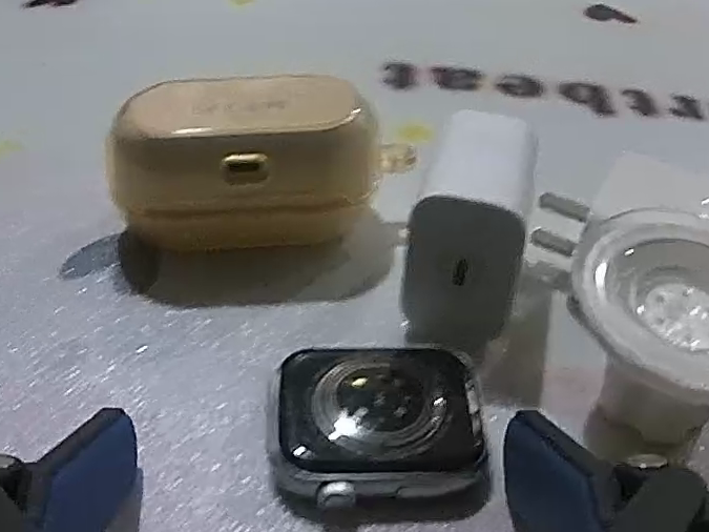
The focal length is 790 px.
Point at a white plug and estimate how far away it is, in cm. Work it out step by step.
Position in the image: (465, 245)
Opposite edges: (410, 220), (525, 237)
Apparent span = √((525 - 410)² + (237 - 220)²) = 116 px
True span ≈ 2.6 cm
Distance = focal length · true span / apparent span = 790 · 2.6 / 116 = 17.7 cm
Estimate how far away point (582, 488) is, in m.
0.102
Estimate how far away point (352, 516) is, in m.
0.151
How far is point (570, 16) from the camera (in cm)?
36.9
